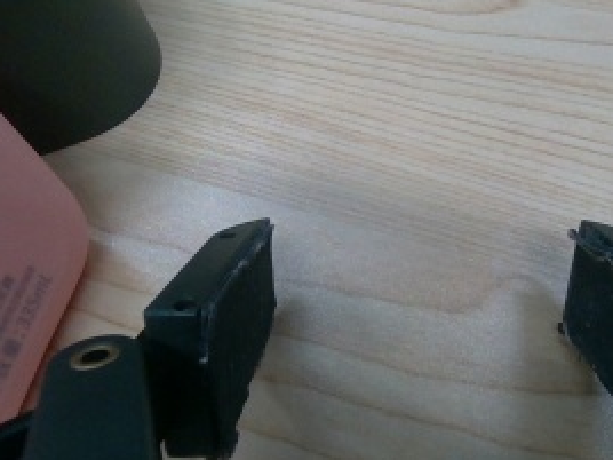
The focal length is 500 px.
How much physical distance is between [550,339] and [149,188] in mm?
100

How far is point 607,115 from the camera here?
12.4 cm

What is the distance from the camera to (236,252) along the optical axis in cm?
8.1

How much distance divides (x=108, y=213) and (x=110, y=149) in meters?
0.020

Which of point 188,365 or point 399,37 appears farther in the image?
point 399,37

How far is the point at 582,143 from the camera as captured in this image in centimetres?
12.1

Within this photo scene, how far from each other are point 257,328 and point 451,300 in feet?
0.145

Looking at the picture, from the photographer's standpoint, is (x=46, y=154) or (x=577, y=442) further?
(x=46, y=154)

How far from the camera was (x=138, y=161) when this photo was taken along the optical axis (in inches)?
5.30

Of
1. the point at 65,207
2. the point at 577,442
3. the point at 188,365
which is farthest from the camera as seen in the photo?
the point at 65,207

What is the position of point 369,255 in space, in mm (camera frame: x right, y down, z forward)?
(15, 6, 113)

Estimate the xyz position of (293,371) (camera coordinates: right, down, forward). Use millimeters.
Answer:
(-2, 29, 102)

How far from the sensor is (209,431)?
0.068m

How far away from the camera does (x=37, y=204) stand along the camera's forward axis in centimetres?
9.9

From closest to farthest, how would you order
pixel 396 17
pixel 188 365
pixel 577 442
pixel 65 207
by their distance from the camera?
pixel 188 365 < pixel 577 442 < pixel 65 207 < pixel 396 17

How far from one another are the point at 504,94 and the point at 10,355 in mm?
128

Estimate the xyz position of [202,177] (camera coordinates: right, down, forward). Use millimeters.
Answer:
(-26, -13, 130)

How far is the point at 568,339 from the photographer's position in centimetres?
9.5

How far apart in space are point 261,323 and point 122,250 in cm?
5.1

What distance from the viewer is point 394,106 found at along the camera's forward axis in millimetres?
134

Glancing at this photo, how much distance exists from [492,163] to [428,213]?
0.023 meters

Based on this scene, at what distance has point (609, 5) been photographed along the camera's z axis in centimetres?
14.5

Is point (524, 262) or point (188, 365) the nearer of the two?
point (188, 365)
